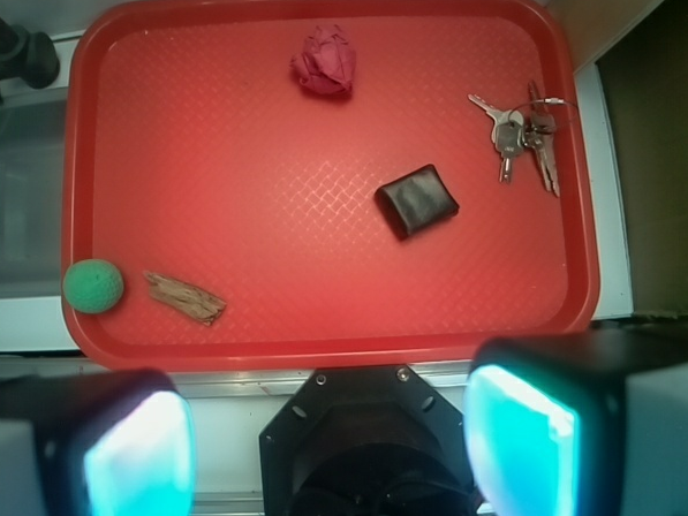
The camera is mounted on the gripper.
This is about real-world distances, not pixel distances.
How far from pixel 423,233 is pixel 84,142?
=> approx. 11.4 inches
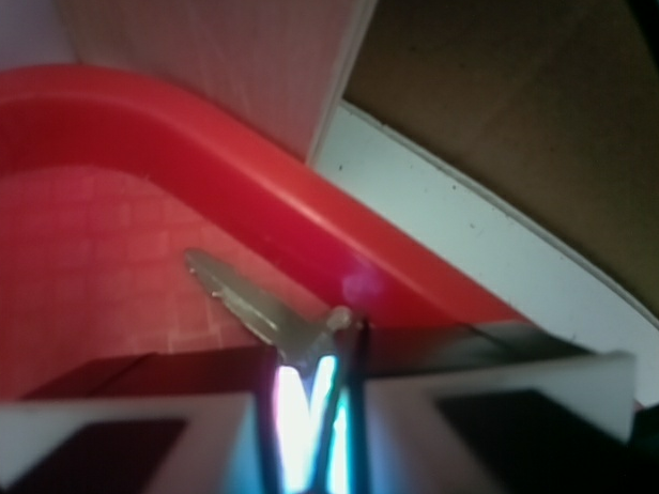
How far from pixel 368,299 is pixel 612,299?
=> approx. 3.5 inches
